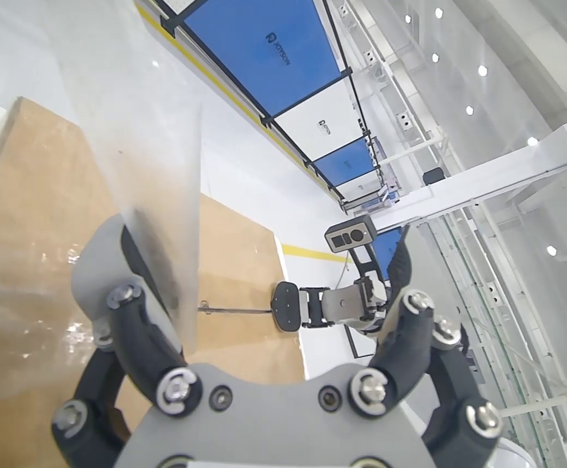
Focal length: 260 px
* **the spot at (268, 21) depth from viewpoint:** 1.898 metres.
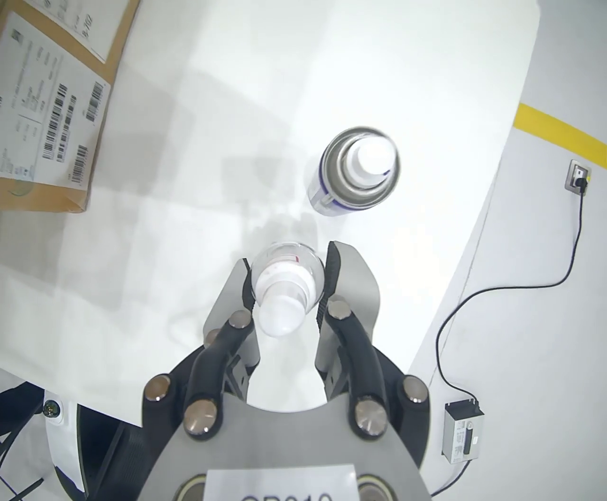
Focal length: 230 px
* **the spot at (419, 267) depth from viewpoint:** 0.226 metres.
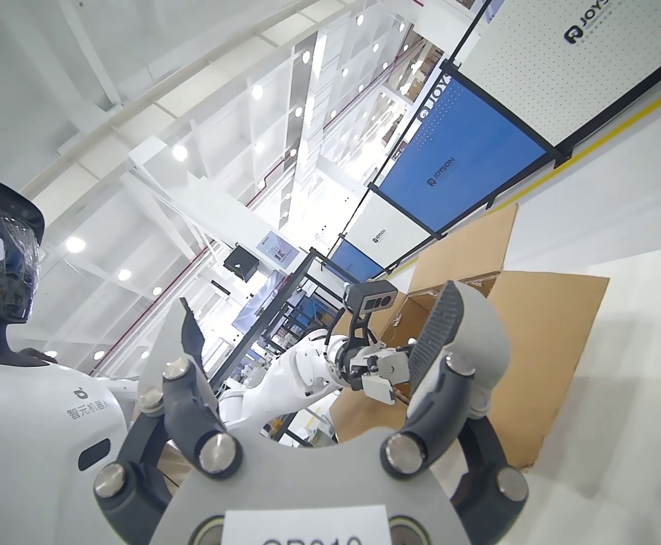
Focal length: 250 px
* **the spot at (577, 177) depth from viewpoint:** 1.521 metres.
